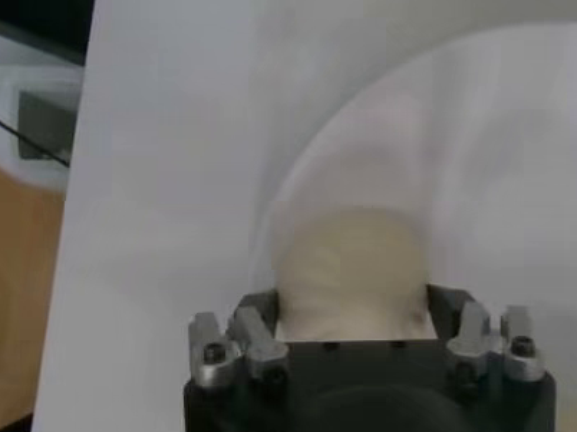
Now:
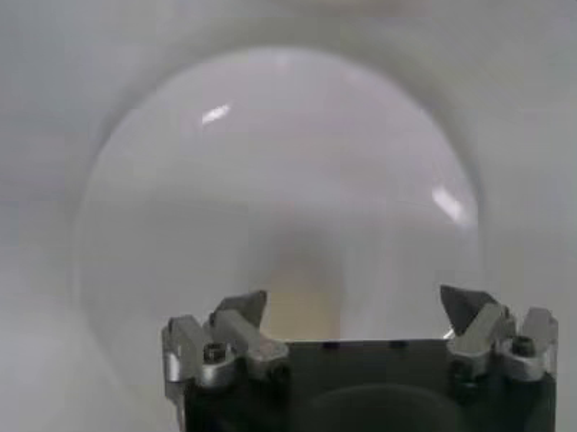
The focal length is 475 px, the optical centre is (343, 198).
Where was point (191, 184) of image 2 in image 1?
hidden
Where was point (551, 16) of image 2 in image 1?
out of view
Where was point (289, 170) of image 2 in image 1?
[540, 215]
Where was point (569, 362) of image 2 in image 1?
out of view
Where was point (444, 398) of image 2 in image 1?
on the gripper
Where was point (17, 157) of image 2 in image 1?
[158, 212]
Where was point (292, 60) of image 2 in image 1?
[544, 44]
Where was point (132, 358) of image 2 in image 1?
out of view
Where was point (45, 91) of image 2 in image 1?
[187, 119]
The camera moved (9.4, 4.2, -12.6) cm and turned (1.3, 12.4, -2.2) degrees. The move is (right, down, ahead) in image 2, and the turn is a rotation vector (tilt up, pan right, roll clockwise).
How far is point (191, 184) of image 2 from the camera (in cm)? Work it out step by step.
Match in image 1: hidden, so can't triangulate
Depth by eye ≈ 37.9 cm
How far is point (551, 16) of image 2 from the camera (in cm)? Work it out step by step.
Match in image 1: out of view, so can't triangulate
Depth by eye ≈ 45.7 cm
